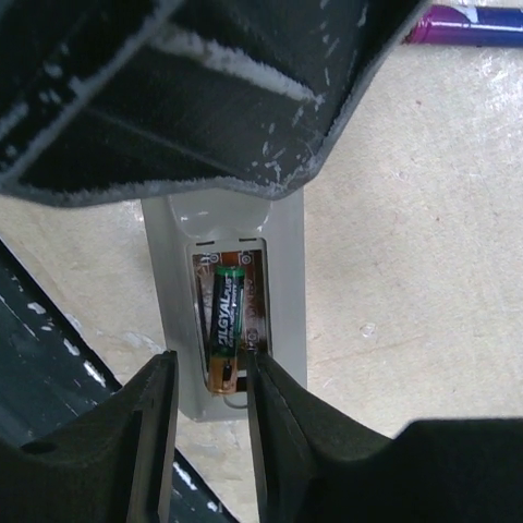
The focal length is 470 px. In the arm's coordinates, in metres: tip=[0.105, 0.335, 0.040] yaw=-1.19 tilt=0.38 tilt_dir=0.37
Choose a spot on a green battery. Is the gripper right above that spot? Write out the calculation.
Green battery: at (228, 275)
Spot straight below the gripper: (213, 346)
Offset right in the image ~ 0.005 m
Offset up in the image ~ 0.024 m
Image right, in the arm's axes = (cos(yaw), sin(yaw)) = (cos(-1.19), sin(-1.19)) = (0.372, -0.928)
Image up, in the arm's axes = (-sin(yaw), cos(yaw)) = (0.928, 0.372)
Move = offset right * image right + offset up * image up = 0.005 * (0.372, -0.928) + 0.024 * (0.928, 0.372) = (0.024, 0.004) m
Target = tip + move = (0.105, 0.335) + (0.024, 0.004) = (0.129, 0.339) m
Distance to move = sqrt(0.024**2 + 0.004**2) = 0.024 m
Lined up (within 0.02 m)? 0.024 >= 0.02, so no
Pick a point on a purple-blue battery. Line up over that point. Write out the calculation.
Purple-blue battery: at (452, 24)
Spot straight below the gripper: (213, 346)
Offset right in the image ~ 0.065 m
Offset up in the image ~ 0.092 m
Image right, in the arm's axes = (cos(yaw), sin(yaw)) = (cos(-1.19), sin(-1.19)) = (0.372, -0.928)
Image up, in the arm's axes = (-sin(yaw), cos(yaw)) = (0.928, 0.372)
Move = offset right * image right + offset up * image up = 0.065 * (0.372, -0.928) + 0.092 * (0.928, 0.372) = (0.110, -0.026) m
Target = tip + move = (0.105, 0.335) + (0.110, -0.026) = (0.215, 0.309) m
Distance to move = sqrt(0.110**2 + (-0.026)**2) = 0.113 m
Already lined up (within 0.02 m)? 0.113 >= 0.02, so no
